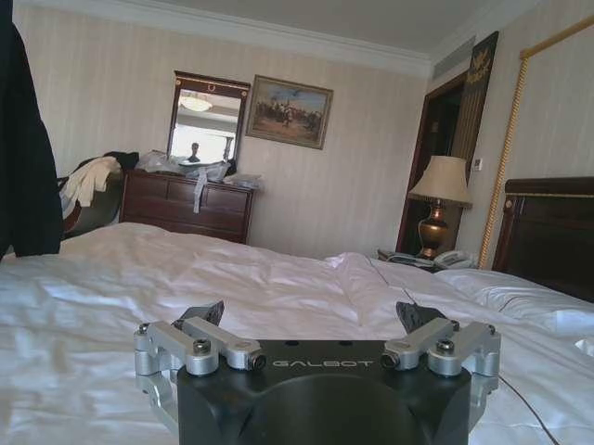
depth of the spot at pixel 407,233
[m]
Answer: about 3.81 m
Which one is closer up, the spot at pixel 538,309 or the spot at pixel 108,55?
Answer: the spot at pixel 538,309
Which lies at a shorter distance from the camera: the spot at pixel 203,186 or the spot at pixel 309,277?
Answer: the spot at pixel 309,277
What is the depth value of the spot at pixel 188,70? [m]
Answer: about 3.66 m
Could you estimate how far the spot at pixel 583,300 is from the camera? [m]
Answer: about 1.42 m
